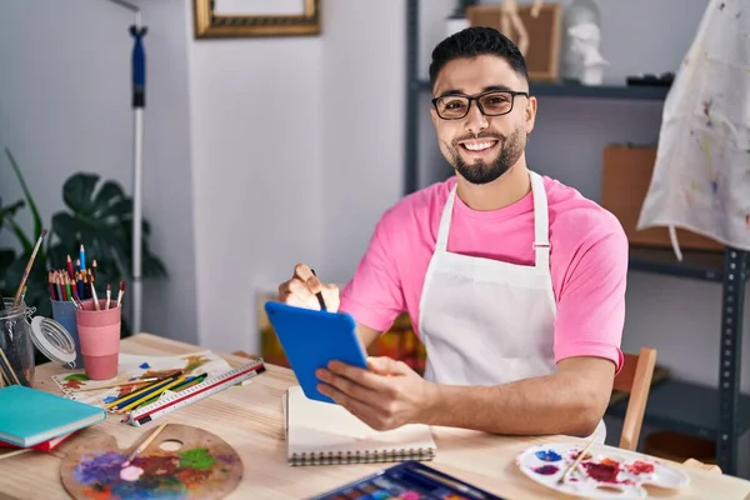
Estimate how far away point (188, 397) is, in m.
1.737
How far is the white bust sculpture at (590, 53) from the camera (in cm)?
287.1
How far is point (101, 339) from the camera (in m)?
1.801
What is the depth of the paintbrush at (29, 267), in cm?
175.3
